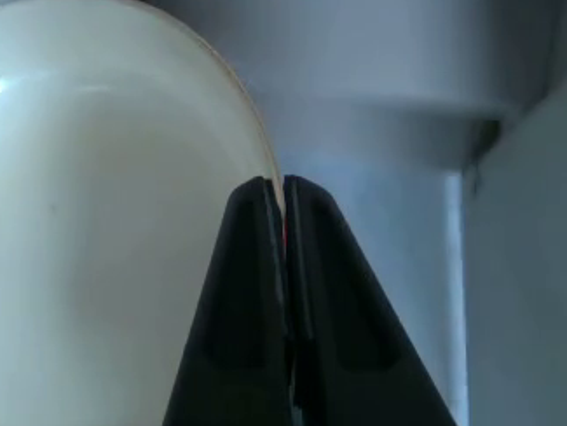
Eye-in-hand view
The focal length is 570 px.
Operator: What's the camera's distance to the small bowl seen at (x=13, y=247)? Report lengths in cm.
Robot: 16.5 centimetres
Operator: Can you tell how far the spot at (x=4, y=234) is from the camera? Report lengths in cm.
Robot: 16.5 centimetres
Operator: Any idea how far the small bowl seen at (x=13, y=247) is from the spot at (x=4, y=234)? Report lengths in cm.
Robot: 0.5 centimetres
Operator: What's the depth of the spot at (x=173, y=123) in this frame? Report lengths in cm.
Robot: 15.1 centimetres
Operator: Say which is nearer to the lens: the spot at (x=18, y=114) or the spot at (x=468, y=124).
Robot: The spot at (x=18, y=114)
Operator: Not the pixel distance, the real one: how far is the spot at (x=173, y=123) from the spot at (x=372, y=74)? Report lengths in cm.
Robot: 42.8 centimetres
